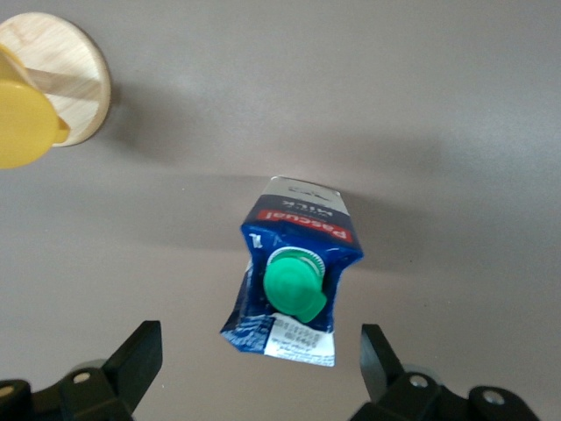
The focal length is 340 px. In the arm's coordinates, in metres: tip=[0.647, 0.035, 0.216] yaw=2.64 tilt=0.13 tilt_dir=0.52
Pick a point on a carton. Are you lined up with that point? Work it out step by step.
Carton: at (293, 279)
Spot straight below the gripper: (267, 319)
Error right in the image: about 0.015 m
Error up in the image: about 0.025 m
Image right, in the arm's axes = (cos(yaw), sin(yaw)) = (cos(2.64), sin(2.64)) = (-0.877, 0.481)
Image up, in the arm's axes = (-sin(yaw), cos(yaw)) = (-0.481, -0.877)
Move = error right * image right + error up * image up = 0.015 * (-0.877, 0.481) + 0.025 * (-0.481, -0.877) = (-0.025, -0.015) m
Goal = tip + move = (0.647, 0.035) + (-0.025, -0.015) = (0.622, 0.020) m
Length of the move = sqrt((-0.025)^2 + (-0.015)^2) = 0.029 m
Lined up (within 0.02 m)? 0.029 >= 0.02, so no
